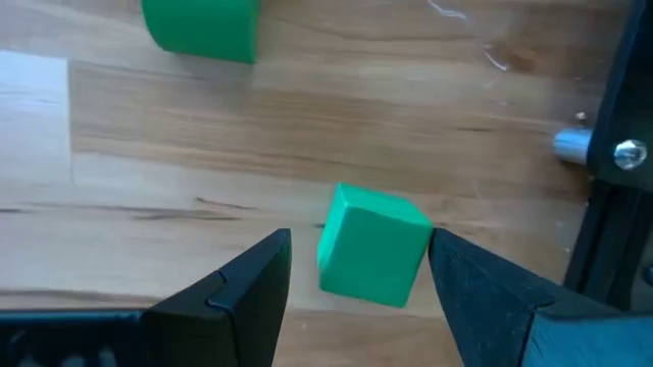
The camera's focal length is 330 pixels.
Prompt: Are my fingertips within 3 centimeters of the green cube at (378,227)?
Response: yes

